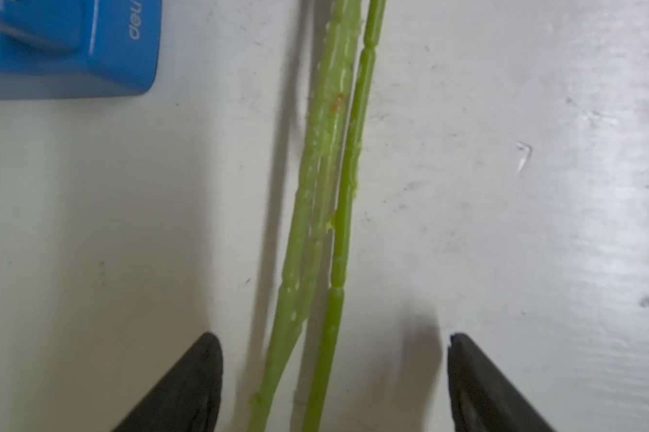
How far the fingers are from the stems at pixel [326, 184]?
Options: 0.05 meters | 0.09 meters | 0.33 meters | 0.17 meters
0.05 meters

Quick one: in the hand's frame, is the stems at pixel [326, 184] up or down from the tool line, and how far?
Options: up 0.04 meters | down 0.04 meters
up 0.04 meters

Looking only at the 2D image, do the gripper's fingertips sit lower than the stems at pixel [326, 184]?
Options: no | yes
yes

